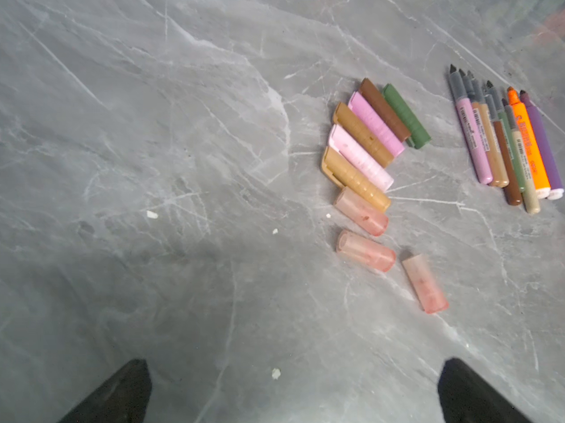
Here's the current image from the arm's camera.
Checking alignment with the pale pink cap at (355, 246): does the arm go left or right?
right
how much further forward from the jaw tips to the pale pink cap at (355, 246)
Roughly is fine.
about 10 centimetres
